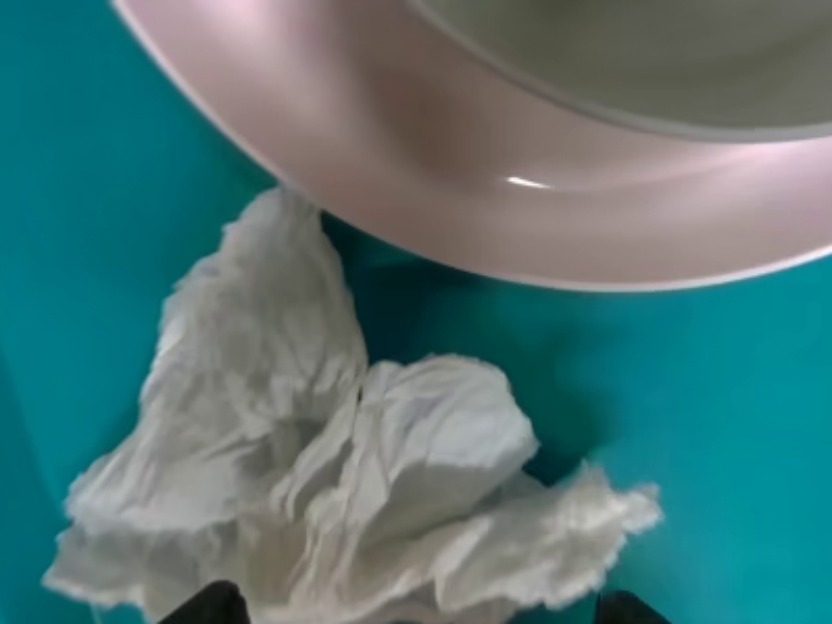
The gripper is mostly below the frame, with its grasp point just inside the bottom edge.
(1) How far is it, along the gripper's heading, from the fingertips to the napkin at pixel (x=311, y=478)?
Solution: 3.6cm
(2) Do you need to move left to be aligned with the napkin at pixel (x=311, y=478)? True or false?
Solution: true
